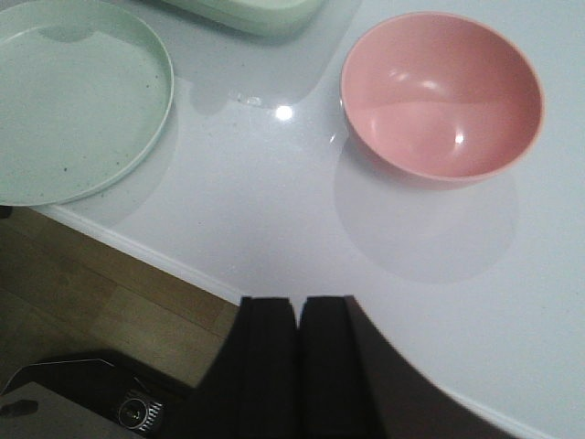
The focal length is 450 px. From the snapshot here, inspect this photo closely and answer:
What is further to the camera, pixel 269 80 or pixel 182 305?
pixel 182 305

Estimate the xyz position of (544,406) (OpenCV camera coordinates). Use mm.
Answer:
(160, 124, 285)

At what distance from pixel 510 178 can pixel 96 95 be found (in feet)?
1.066

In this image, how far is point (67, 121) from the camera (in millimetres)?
346

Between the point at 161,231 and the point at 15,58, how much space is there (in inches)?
7.69

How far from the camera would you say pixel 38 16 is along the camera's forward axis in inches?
14.69

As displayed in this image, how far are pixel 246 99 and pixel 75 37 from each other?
5.98 inches

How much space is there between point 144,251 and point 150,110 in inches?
4.39

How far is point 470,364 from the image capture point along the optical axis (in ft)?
0.963

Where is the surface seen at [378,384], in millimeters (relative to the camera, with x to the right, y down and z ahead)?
(15, 29, 75)

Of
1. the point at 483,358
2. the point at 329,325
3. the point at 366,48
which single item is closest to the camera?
the point at 329,325

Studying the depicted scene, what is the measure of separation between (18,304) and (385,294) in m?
1.041

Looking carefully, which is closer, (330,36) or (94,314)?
(330,36)

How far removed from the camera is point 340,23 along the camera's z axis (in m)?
0.394

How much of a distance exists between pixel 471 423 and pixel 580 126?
370 mm

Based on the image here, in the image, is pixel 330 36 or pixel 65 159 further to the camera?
pixel 330 36

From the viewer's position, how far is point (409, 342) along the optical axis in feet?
0.977

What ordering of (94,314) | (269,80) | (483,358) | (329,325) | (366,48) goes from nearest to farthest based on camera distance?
(329,325)
(483,358)
(366,48)
(269,80)
(94,314)

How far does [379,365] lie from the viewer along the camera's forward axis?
8.0 centimetres

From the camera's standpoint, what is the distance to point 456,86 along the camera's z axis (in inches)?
13.72

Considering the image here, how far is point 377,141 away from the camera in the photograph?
34.2 centimetres

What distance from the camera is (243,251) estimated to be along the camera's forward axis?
31.8cm

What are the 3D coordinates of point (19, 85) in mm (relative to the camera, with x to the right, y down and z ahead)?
(-213, -97, 358)
